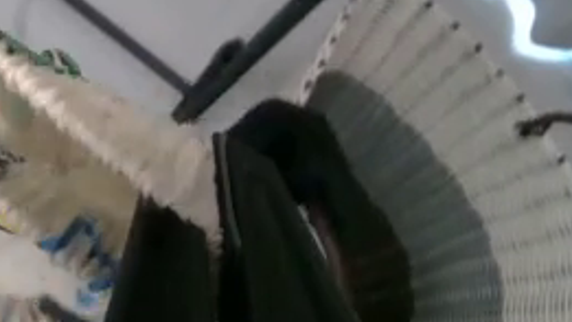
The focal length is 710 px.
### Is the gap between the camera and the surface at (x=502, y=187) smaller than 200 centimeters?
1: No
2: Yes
2

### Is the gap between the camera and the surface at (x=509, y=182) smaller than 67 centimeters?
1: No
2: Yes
1

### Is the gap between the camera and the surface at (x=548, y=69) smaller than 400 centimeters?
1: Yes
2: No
1

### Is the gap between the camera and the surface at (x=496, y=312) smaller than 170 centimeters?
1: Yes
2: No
1

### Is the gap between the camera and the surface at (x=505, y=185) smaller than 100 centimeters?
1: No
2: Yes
2

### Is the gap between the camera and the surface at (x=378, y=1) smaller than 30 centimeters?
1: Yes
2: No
2

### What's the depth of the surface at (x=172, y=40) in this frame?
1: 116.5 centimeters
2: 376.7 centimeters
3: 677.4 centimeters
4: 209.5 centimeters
1

